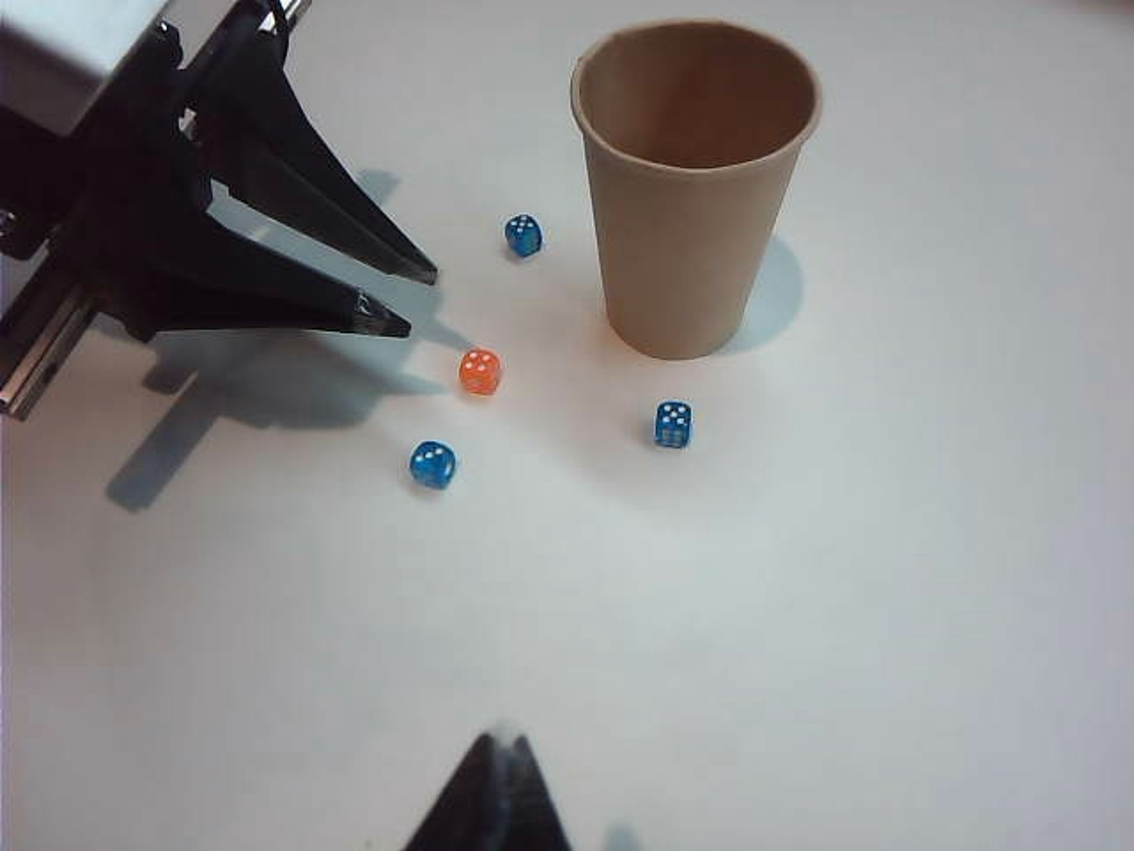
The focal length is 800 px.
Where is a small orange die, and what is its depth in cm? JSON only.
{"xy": [479, 364], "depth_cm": 28.7}
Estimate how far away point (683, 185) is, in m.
0.225
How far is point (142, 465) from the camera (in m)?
0.283
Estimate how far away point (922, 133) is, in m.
0.367
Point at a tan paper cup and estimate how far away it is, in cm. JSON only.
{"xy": [695, 110], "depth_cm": 27.6}
